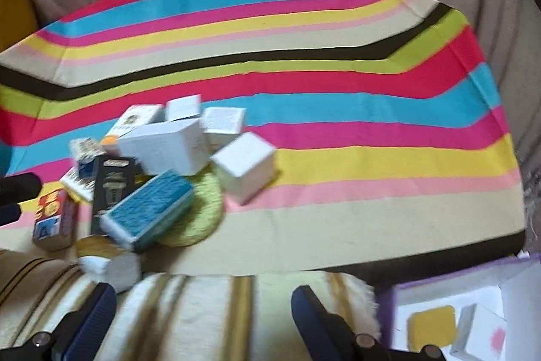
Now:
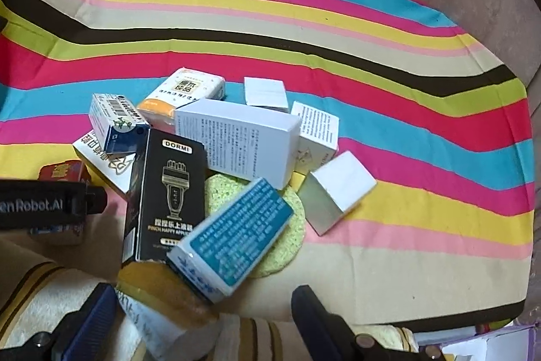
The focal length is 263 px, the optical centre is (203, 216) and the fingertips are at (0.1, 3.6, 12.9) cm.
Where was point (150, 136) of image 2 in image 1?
[98, 160]
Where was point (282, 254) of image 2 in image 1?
[200, 222]
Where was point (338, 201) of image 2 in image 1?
[234, 171]
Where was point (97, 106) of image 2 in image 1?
[71, 149]
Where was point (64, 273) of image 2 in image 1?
[46, 263]
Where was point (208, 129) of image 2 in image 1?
[137, 146]
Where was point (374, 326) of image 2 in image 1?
[299, 272]
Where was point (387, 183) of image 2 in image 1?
[311, 149]
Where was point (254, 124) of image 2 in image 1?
[160, 134]
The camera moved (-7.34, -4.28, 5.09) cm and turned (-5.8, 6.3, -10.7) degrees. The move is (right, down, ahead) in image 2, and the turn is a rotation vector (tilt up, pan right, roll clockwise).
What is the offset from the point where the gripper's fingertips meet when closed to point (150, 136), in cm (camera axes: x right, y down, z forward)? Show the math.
Same point in image 1: (98, 160)
Lens distortion: too large to triangulate
Depth by eye: about 15.1 cm
Right of the camera: about -3.2 cm
Down from the camera: about -4.8 cm
From the fingertips = (right, down, depth) - fingertips = (-3.2, -4.8, 15.1) - (0.1, 3.6, 12.9) = (-3.3, -8.4, 2.2) cm
Between the fingers? no
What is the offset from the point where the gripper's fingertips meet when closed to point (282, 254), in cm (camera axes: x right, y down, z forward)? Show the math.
Same point in image 1: (200, 222)
Lens distortion: small
With the camera's turn undone = (200, 222) rotated by (5.8, -6.3, 10.7) degrees = (172, 192)
Parallax in x = 172 - 282 = -110 px
Pixels from centre = 172 - 203 = -31 px
Depth = (focal length * move right - pixels from centre * move ahead) / parallax = (263 * (-7.34) - (-31) * 5.09) / (-110) = (-1930.42 - (-157.79)) / (-110) = -1772.63 / (-110) = 16.1 cm
Right of the camera: about 5.0 cm
Down from the camera: about 2.4 cm
From the fingertips = (right, down, depth) - fingertips = (5.0, 2.4, 16.1) - (0.1, 3.6, 12.9) = (4.9, -1.2, 3.2) cm
Between the fingers? no
